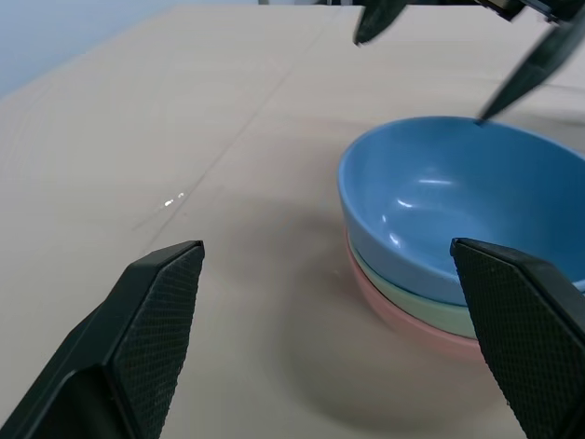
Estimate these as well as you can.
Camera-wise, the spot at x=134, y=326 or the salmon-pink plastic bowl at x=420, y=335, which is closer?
the spot at x=134, y=326

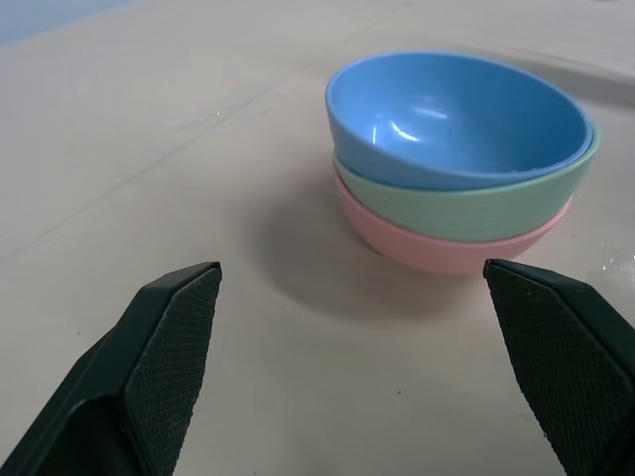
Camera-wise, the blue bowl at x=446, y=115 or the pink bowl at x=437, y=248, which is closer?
the pink bowl

